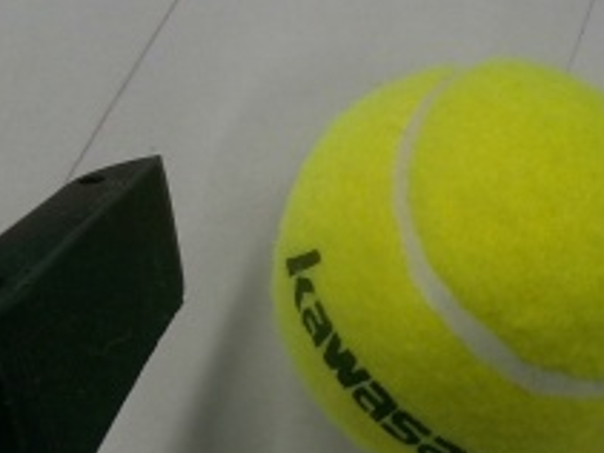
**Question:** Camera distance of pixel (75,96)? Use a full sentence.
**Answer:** Measured from the camera, pixel (75,96) is 14.9cm away.

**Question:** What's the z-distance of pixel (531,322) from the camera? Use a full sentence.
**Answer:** Pixel (531,322) lies at roughly 6.9cm from the camera.

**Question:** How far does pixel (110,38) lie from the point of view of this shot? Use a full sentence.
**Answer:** Pixel (110,38) sits 15.2cm from the camera.

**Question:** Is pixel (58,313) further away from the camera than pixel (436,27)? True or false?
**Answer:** False

